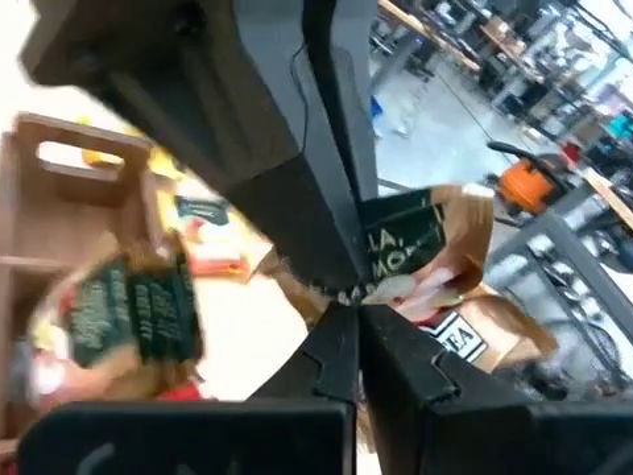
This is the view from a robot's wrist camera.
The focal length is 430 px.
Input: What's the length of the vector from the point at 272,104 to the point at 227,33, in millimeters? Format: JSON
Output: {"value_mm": 13}
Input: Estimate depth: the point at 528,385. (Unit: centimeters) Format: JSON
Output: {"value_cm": 161.1}
